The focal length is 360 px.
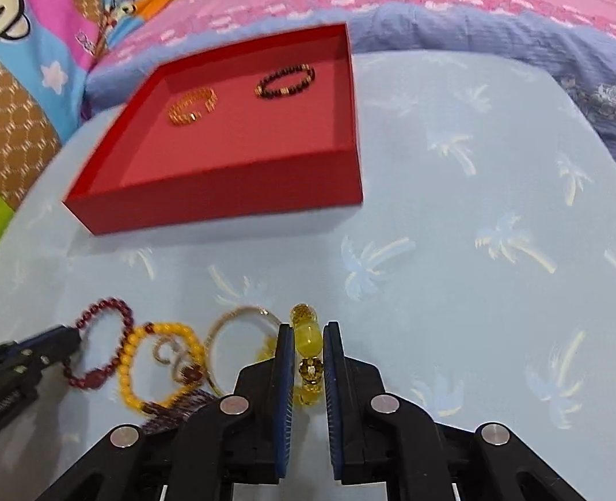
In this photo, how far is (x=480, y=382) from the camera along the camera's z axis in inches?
6.16

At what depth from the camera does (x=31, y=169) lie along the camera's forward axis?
0.388 metres

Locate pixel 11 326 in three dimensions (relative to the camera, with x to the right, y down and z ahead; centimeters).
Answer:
(-28.0, 7.2, 24.5)

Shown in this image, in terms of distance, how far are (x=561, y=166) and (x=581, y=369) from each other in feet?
0.525

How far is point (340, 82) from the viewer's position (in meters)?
0.339

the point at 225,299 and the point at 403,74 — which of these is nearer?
the point at 225,299

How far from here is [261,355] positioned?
0.626ft

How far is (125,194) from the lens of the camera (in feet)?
0.772

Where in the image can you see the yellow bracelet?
(306, 352)

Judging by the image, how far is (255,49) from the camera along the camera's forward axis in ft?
1.196

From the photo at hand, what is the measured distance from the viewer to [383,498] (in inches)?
5.30

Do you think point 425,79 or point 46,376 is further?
point 425,79

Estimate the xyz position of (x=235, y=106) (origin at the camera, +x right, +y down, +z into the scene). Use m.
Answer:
(-0.078, -0.153, 0.353)

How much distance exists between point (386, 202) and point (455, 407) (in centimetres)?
13.8

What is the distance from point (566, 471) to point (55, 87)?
27.61 inches

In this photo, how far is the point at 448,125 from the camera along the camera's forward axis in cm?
26.9

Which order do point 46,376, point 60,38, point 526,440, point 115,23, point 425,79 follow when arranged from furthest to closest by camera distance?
point 115,23 → point 60,38 → point 425,79 → point 46,376 → point 526,440

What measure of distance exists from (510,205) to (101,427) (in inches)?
12.08
